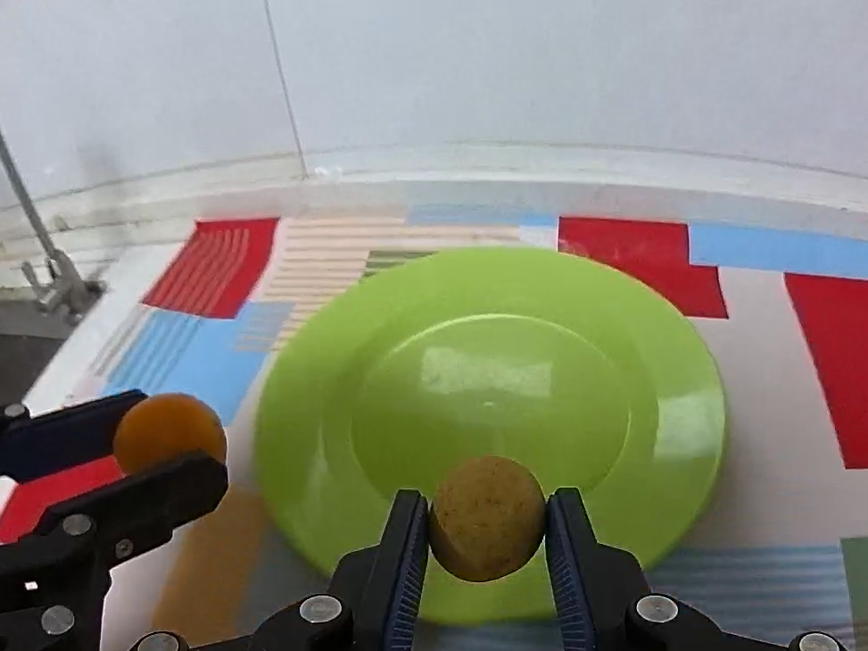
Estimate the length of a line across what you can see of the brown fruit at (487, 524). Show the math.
Actual span ≈ 2.8 cm
Edges: (487, 454), (487, 582)
Apparent span = 582 - 454 = 128 px
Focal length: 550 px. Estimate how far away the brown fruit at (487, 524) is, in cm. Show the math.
Distance = focal length · actual span / apparent span = 550 · 2.8 / 128 = 12.0 cm
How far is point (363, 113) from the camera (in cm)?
34.3
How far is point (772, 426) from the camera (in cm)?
24.4
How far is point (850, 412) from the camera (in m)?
0.244
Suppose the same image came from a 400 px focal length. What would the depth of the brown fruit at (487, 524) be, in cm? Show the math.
Distance = focal length · actual span / apparent span = 400 · 2.8 / 128 = 8.8 cm
